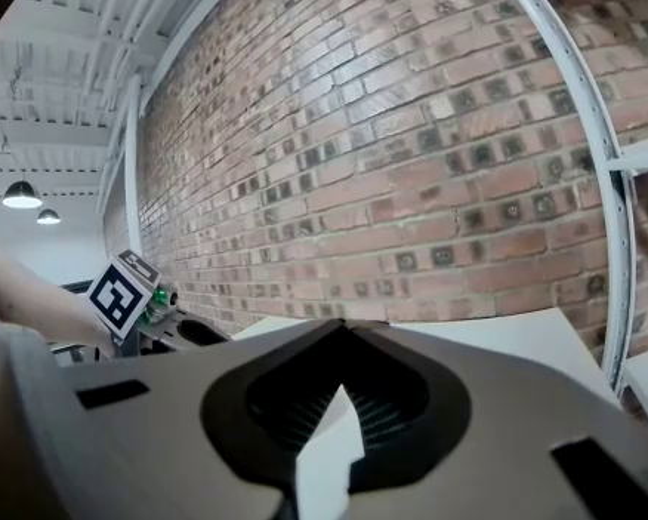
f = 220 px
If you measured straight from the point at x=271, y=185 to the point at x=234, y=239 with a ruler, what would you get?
29.2 cm
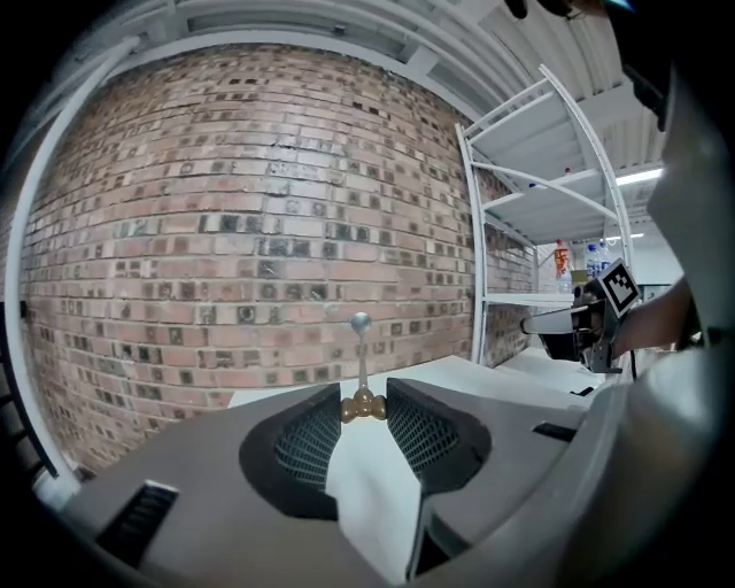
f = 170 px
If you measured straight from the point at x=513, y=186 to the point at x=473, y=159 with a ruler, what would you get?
55.2 cm
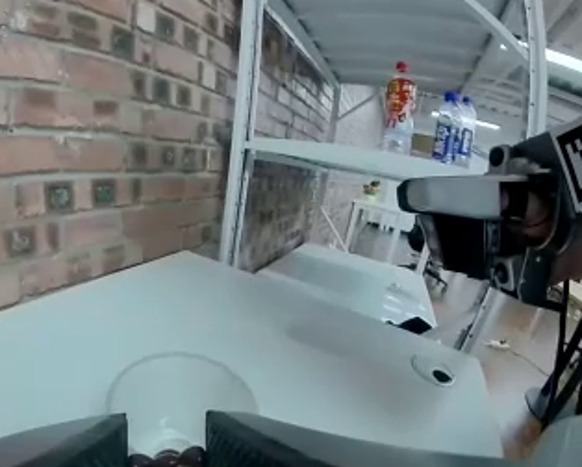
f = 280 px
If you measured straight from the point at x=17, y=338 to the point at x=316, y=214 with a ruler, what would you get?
155.6 cm
